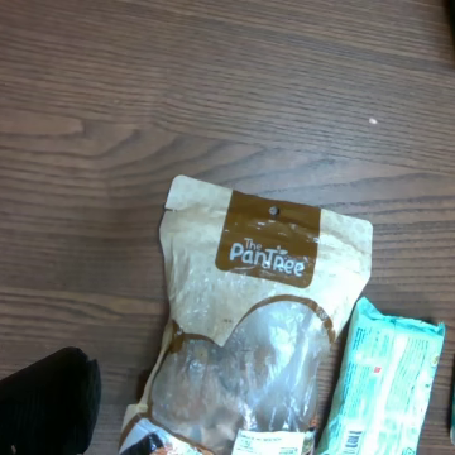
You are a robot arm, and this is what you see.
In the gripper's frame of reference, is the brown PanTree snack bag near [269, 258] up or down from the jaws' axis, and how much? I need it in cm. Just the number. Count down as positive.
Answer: 7
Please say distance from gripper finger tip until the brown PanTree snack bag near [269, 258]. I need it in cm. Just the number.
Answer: 19
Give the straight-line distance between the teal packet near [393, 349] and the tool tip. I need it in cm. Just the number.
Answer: 23
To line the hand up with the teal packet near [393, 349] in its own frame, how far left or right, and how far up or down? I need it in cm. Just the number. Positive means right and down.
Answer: 8, 14
